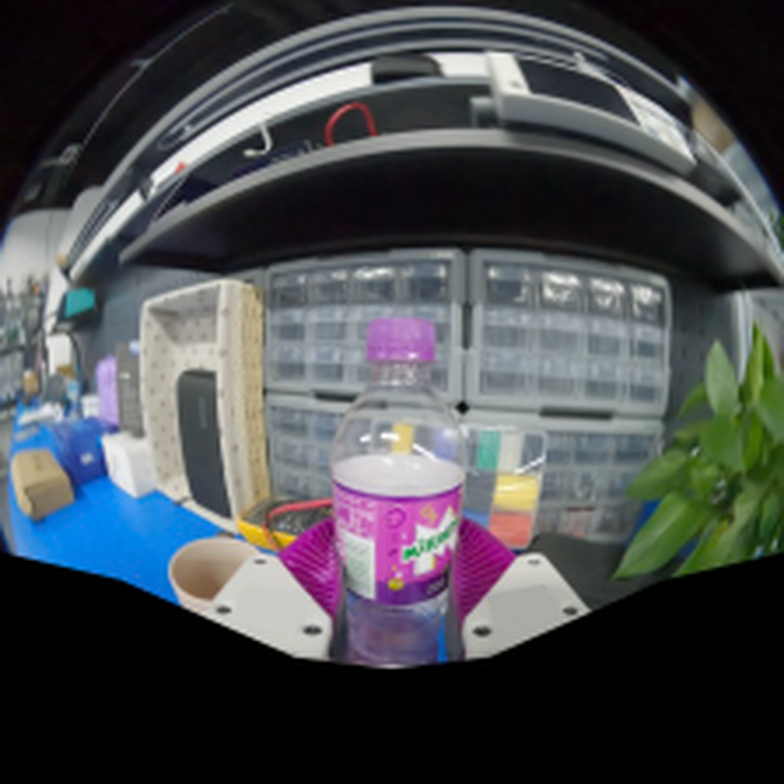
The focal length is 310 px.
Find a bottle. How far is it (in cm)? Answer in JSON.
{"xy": [397, 453], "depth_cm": 10.0}
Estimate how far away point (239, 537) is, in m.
0.350
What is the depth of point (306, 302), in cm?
38.6
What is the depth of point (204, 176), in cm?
43.9
